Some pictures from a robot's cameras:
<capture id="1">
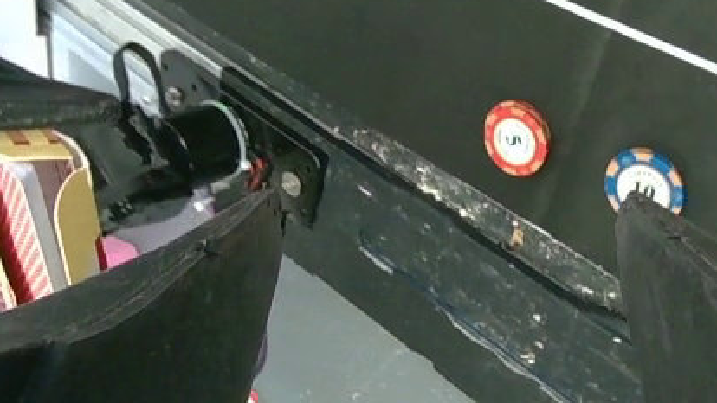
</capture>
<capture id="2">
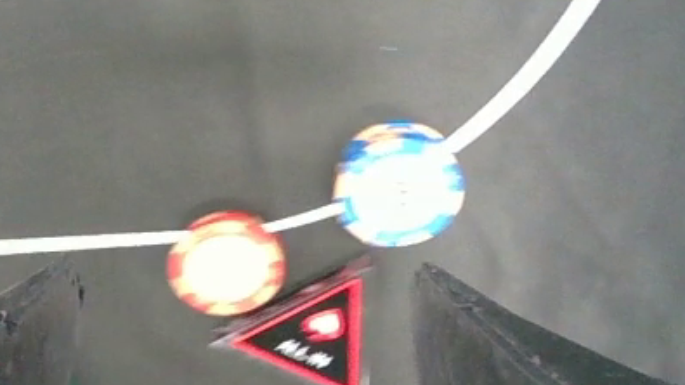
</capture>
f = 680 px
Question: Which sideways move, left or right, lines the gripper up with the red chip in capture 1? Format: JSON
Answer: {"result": "right"}

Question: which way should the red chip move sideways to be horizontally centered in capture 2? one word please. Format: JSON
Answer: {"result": "right"}

